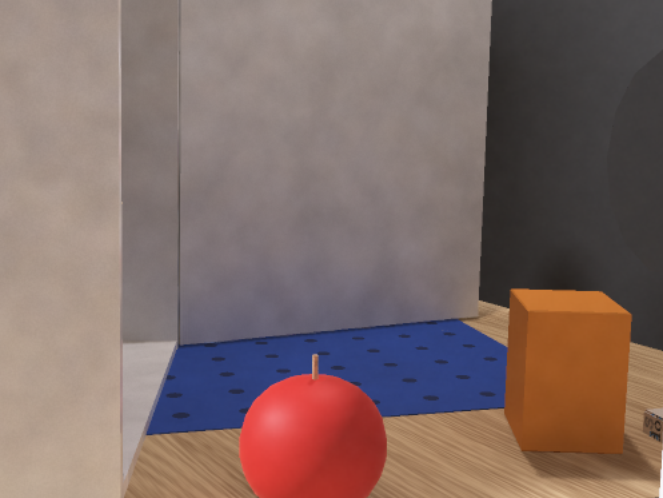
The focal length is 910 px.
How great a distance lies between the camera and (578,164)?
980mm

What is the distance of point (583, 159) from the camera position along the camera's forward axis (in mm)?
973

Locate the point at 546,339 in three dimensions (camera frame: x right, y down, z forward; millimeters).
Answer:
(108, 46, 456)

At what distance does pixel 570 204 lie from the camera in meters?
0.99

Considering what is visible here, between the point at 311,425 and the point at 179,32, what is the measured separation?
0.35 m

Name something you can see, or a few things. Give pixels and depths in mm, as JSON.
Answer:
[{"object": "block", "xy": [567, 371], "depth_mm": 458}]

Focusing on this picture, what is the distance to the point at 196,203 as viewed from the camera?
64.2 cm

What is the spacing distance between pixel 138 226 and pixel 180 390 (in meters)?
0.14

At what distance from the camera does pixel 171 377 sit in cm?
58.1

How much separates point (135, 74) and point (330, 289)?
0.21 metres

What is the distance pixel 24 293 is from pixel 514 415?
0.855 feet

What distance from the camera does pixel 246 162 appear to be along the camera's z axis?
0.65m

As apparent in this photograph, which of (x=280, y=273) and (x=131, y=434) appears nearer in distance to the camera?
(x=131, y=434)

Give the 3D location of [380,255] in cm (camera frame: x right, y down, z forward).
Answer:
(3.9, 0.5, 71.5)

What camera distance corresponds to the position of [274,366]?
609mm

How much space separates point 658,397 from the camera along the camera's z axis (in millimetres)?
561
